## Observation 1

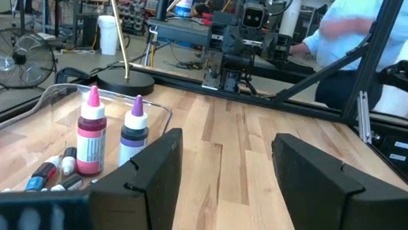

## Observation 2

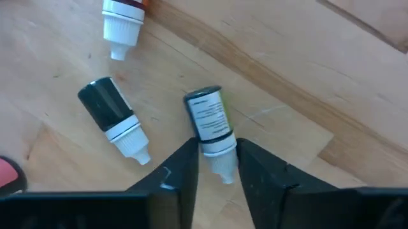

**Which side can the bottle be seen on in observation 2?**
Left.

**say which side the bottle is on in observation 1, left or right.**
Left.

